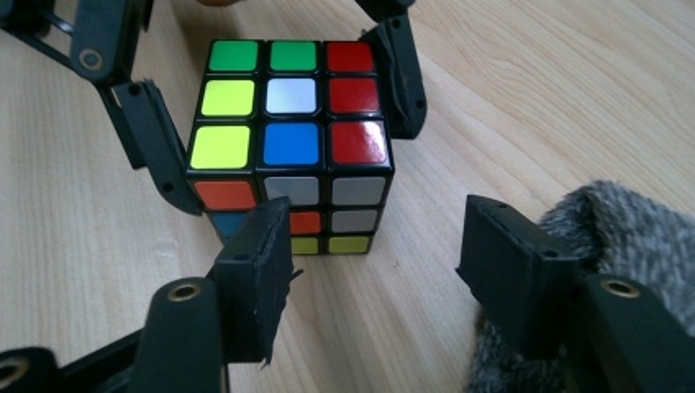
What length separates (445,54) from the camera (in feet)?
0.69

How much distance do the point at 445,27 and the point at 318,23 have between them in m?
0.08

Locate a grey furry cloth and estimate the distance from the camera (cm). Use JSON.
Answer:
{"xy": [605, 246], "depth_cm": 10.4}

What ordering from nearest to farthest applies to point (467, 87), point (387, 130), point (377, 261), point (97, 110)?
point (387, 130), point (377, 261), point (97, 110), point (467, 87)

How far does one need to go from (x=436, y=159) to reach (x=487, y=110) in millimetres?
47

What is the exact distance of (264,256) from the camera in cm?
6.6

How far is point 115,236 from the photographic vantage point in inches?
5.52

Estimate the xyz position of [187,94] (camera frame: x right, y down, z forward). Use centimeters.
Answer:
(-8.2, -5.2, 18.2)

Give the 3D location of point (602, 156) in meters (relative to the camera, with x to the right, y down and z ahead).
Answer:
(0.128, -0.020, 0.177)

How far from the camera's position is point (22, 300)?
0.413 ft

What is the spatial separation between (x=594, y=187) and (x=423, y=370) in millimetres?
84

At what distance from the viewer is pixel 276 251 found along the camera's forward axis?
0.07 metres

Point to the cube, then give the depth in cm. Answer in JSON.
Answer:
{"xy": [292, 143], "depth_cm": 8.4}

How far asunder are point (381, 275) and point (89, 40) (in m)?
0.12

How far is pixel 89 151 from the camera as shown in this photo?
0.16 meters

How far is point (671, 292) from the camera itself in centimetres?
9.1

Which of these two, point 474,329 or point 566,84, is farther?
point 566,84

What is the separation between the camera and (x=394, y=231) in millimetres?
149

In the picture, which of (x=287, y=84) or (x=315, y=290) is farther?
(x=315, y=290)
